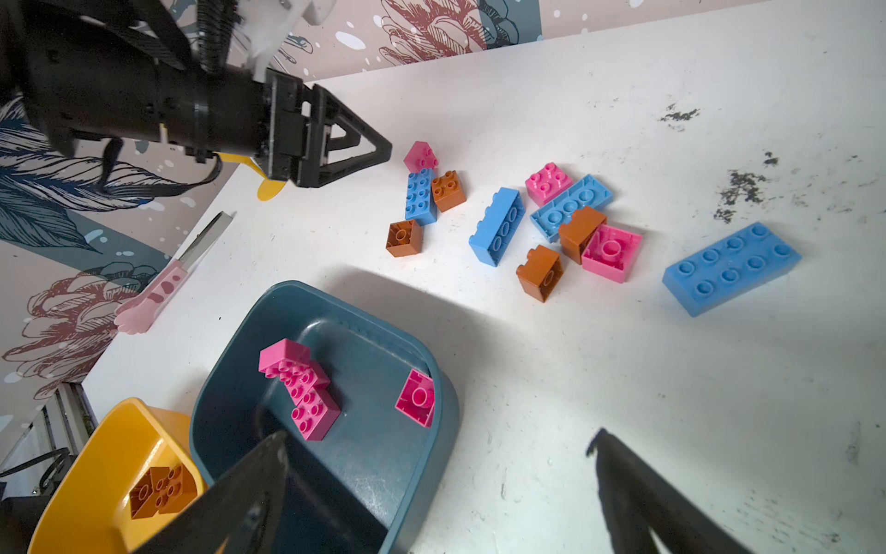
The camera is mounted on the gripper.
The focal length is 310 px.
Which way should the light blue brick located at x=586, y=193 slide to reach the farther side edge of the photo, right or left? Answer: left
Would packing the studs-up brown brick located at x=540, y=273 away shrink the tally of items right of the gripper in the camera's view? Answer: yes
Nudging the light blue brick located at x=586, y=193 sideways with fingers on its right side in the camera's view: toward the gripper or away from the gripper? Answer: toward the gripper
